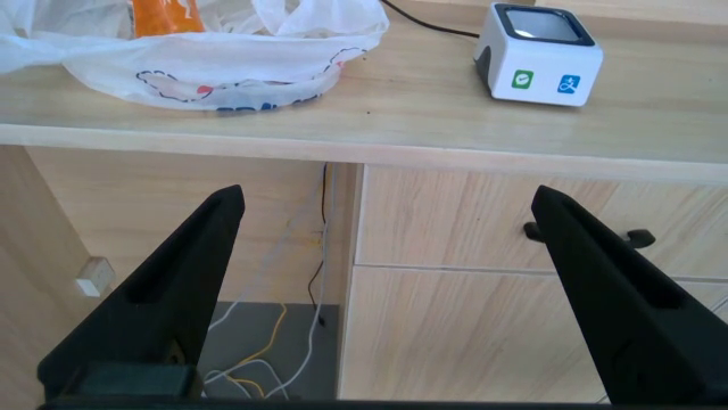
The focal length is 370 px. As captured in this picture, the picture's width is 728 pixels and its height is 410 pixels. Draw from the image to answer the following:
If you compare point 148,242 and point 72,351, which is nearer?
point 72,351

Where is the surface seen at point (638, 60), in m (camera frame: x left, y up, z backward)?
(-0.378, 0.206, -0.498)

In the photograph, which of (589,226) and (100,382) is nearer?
(100,382)

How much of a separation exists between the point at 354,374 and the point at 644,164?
44.6 cm

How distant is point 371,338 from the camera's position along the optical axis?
480 millimetres

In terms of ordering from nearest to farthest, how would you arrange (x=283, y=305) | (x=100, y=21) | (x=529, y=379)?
(x=100, y=21) < (x=529, y=379) < (x=283, y=305)

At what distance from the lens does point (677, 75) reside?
1.535 feet

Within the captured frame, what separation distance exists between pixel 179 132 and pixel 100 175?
78.3 cm

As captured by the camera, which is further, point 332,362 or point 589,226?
point 332,362

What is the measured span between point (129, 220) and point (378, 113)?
36.59 inches

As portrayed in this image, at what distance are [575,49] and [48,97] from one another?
46.4 centimetres

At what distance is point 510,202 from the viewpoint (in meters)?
0.335

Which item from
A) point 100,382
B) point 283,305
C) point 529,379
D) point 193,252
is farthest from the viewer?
point 283,305

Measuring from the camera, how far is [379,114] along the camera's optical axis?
0.325 metres

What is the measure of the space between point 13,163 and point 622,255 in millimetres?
1068

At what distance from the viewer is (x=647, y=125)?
35.4 cm

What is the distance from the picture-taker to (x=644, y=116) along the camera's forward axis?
369mm

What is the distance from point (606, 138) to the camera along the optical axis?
327mm

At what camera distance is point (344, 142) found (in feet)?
0.938

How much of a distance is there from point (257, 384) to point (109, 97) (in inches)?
36.99

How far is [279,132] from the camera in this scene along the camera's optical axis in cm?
28.9

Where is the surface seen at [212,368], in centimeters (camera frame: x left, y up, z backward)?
(43.6, -45.3, -105.9)

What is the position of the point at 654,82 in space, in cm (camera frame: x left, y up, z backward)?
(-35.7, 15.8, -44.4)
